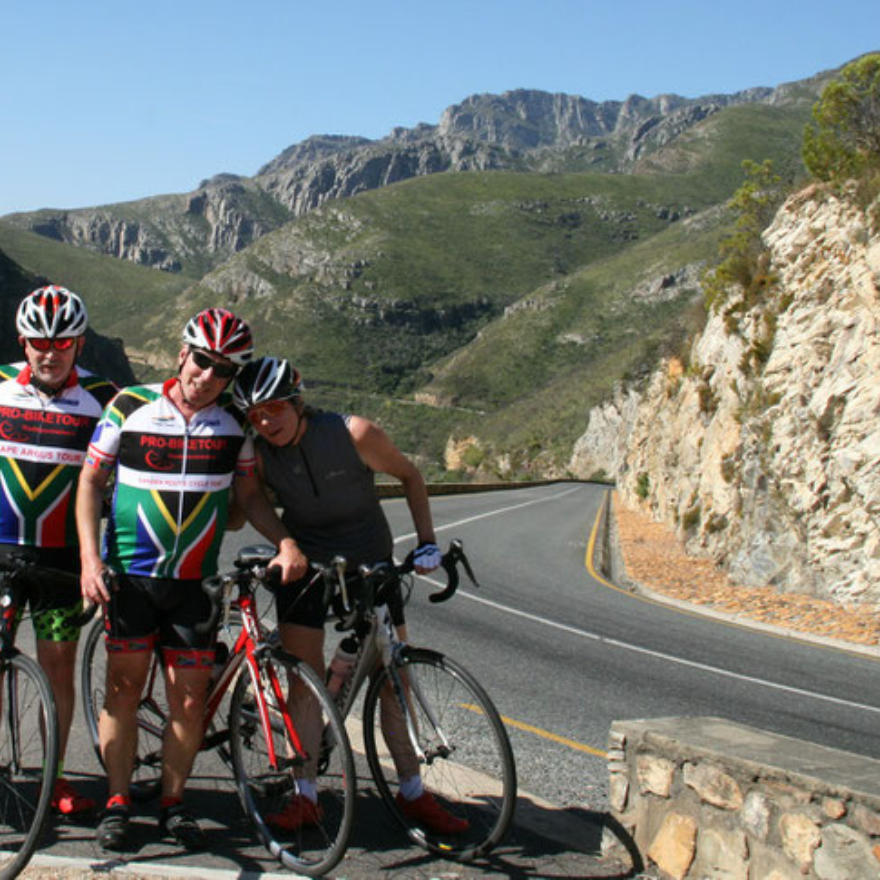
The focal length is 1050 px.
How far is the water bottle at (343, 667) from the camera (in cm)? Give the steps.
Edges: (354, 636), (334, 699)
Actual span ≈ 27.2 cm
Span in the image = sqrt((354 - 334)^2 + (699 - 636)^2) = 66 px
Distance from the camera = focal length * actual span / span in the image = 1050 * 27.2 / 66 = 432.7 cm
